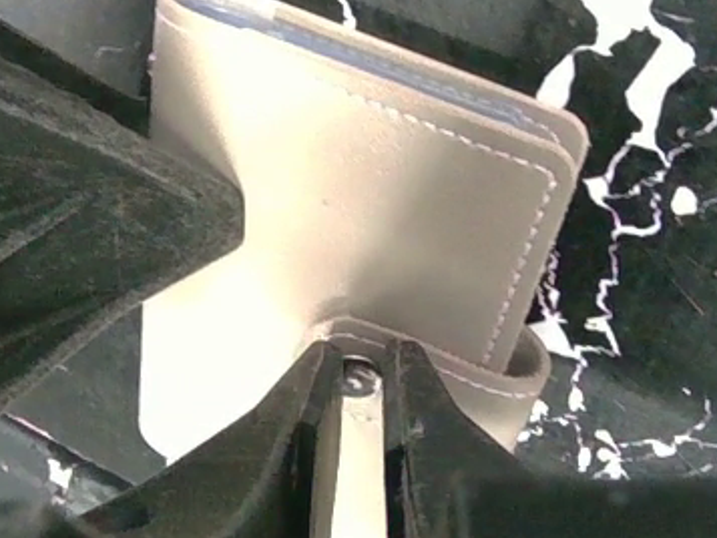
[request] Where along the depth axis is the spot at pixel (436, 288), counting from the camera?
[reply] About 14.5 cm.
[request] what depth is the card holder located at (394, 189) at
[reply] About 14.0 cm.
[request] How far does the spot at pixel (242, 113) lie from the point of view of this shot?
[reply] About 14.7 cm.
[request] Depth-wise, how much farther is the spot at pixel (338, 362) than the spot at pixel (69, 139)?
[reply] About 2.5 cm.
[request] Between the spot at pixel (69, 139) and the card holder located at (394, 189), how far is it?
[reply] About 4.9 cm.
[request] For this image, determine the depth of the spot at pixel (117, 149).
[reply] About 12.9 cm.
